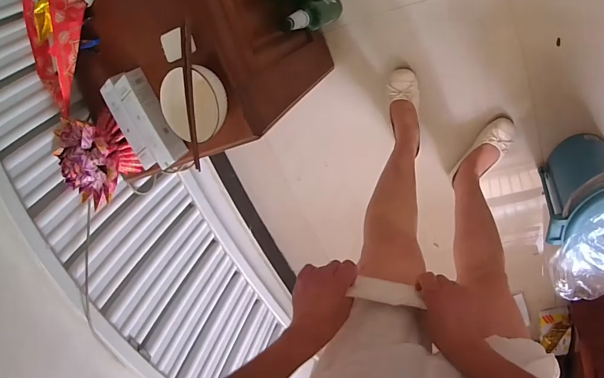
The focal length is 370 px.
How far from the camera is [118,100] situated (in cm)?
64.9

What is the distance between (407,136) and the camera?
2.898 feet

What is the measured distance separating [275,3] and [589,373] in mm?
1343

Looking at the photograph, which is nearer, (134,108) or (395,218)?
(134,108)

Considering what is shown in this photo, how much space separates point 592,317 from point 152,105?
56.17 inches

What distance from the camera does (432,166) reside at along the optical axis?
0.993 m

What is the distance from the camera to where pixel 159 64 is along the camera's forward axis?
65.5 cm

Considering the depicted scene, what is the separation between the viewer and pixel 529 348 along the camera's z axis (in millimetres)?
450

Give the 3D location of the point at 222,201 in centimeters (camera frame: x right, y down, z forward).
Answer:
(-26.1, 4.4, 119.3)

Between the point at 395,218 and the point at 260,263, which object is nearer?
the point at 395,218

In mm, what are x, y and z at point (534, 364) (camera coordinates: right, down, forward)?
(311, 267, 414)

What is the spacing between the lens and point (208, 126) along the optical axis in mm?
567

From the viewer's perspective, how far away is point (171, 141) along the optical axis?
26.81 inches

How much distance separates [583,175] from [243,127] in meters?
0.835

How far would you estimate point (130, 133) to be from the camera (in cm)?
68.1

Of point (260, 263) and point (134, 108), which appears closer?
point (134, 108)

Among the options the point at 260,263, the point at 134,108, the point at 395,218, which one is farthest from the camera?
the point at 260,263

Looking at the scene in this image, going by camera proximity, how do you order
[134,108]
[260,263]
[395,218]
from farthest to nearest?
[260,263], [395,218], [134,108]

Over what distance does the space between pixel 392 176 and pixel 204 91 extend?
45.1 centimetres

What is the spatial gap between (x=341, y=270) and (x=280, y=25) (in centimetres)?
48.8

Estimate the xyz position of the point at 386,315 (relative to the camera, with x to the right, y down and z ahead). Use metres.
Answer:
(0.110, 0.179, 0.489)

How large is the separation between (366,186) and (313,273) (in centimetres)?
65.0

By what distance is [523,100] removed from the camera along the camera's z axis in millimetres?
810
